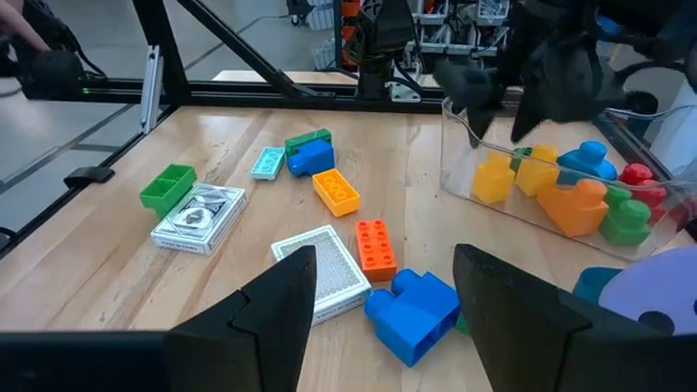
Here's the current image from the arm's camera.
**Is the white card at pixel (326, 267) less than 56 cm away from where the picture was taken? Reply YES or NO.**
YES

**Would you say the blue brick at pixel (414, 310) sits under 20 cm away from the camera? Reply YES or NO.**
NO

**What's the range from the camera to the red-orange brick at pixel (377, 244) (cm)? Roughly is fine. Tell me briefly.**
Maybe 35 cm.

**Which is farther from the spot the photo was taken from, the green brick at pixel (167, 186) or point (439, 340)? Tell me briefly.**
The green brick at pixel (167, 186), by depth.

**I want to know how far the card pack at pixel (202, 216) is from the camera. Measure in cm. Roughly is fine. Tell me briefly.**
Looks like 38 cm.

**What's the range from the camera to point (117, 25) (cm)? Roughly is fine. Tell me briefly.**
Depth: 363 cm.

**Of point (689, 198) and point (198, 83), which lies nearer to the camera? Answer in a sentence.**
Point (689, 198) is nearer the lens.

